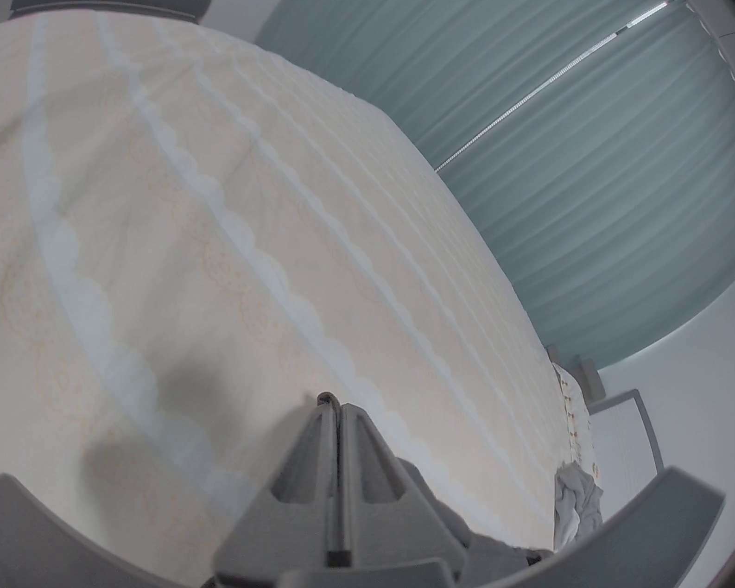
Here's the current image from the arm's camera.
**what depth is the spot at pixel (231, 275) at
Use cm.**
Around 9.7 centimetres

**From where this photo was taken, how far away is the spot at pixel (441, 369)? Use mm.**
Around 199 millimetres

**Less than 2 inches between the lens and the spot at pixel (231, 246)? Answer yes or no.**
No

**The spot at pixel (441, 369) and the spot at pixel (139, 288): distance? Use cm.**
Around 20.9 centimetres

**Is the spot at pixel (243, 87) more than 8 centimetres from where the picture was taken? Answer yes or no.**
Yes

